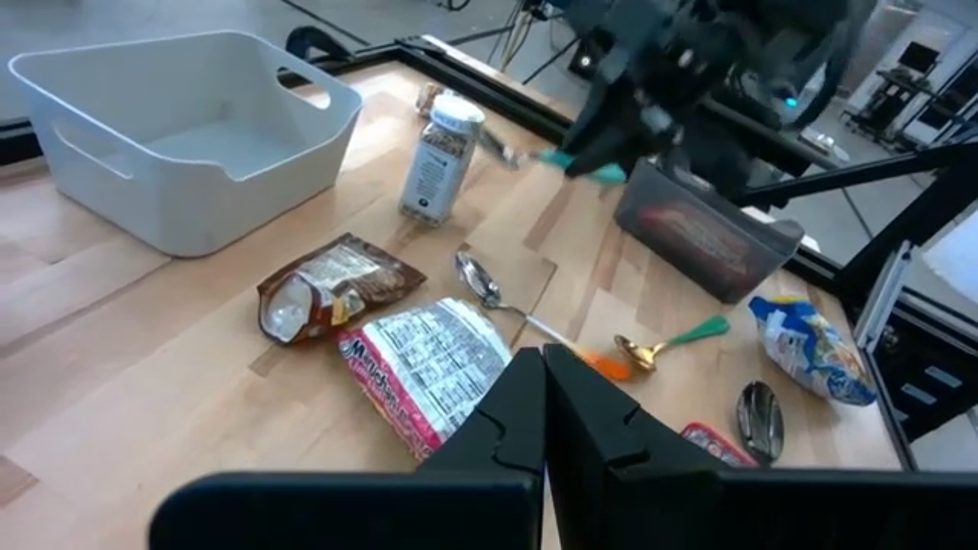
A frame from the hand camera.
> How far does the hand need to go straight ahead to be even with the brown packet at (341, 281)? Tell me briefly.
Roughly 0.226 m ahead of the tips.
> Give the two-axis move, ignoring depth, that centers the gripper on the white bin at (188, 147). Answer in a sentence.
Shift it 0.268 m left and 0.019 m up.
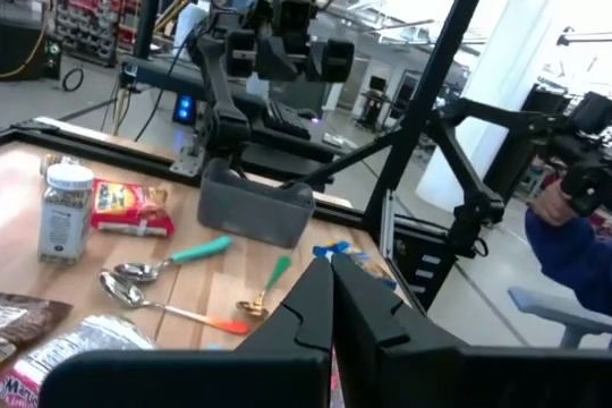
> How far does the hand need to go straight ahead to be even with the brown packet at (8, 321)? Tell me briefly.
Roughly 0.170 m ahead of the tips.
> Give the two-axis move, ignoring depth, that centers the gripper on the brown packet at (8, 321). Answer in a sentence.
Shift it 0.264 m left and 0.149 m down.
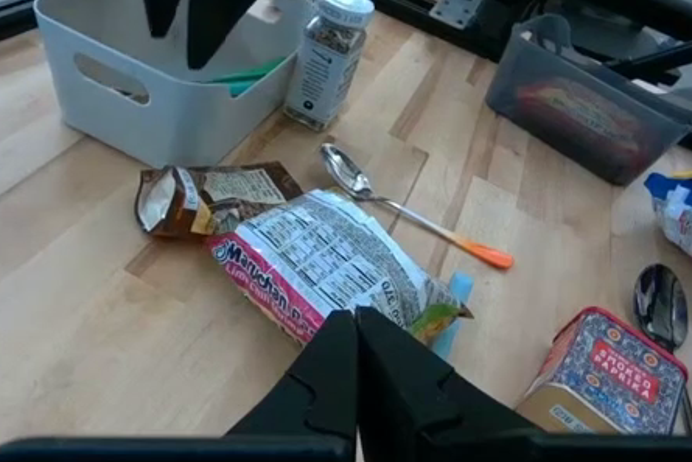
> How far does the hand need to go straight ahead to be even with the white bin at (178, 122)? Tell me briefly.
Roughly 0.227 m ahead of the tips.
> Give the two-axis move, ignoring depth, that centers the gripper on the white bin. Answer in a sentence.
Shift it 0.091 m left and 0.018 m up.
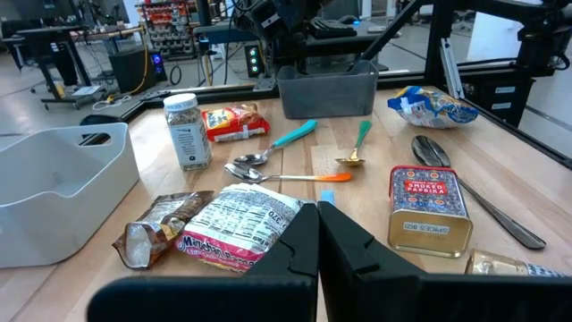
> How far does the hand need to go straight ahead to be even with the brown packet at (149, 235)? Tell me briefly.
Roughly 0.137 m ahead of the tips.
> Give the two-axis move, ignoring depth, that centers the gripper on the brown packet at (149, 235). Answer in a sentence.
Shift it 0.143 m left and 0.102 m down.
